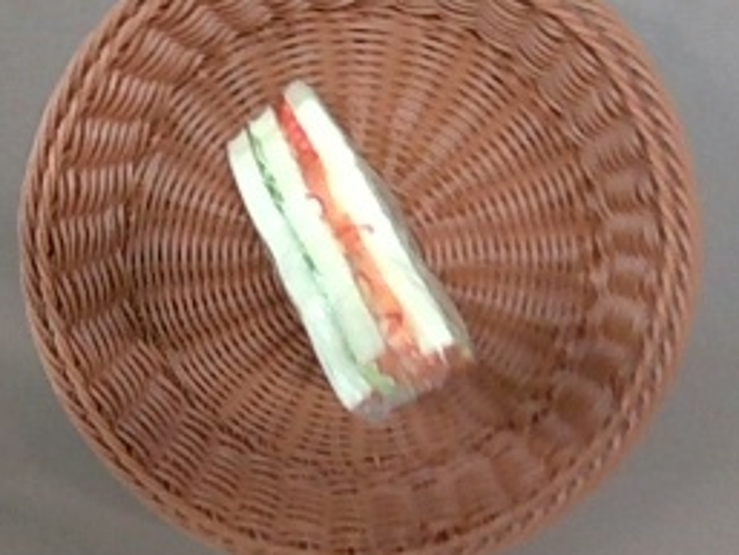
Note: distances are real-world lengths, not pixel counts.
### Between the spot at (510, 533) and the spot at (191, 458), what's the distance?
155 mm

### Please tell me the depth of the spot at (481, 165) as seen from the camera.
511 mm

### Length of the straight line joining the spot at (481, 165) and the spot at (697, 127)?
103 mm

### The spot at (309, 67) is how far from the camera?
512 mm

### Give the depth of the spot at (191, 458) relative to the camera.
527 mm

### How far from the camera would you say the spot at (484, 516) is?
513 mm

